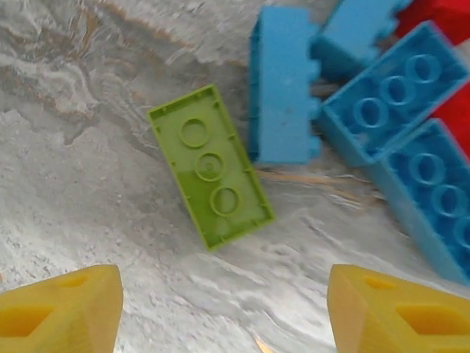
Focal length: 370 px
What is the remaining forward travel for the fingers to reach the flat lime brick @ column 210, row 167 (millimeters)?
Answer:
70 millimeters
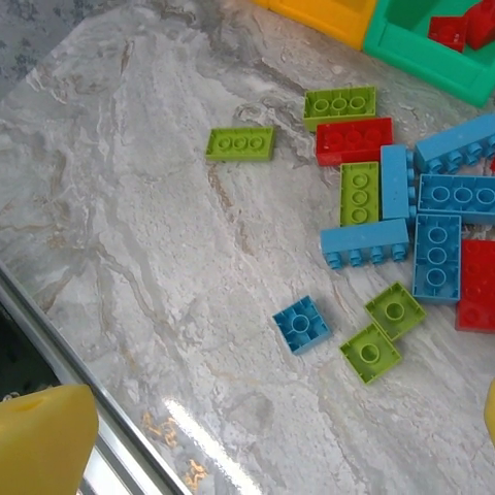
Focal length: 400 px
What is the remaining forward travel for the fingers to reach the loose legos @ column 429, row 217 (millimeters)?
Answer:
211 millimeters
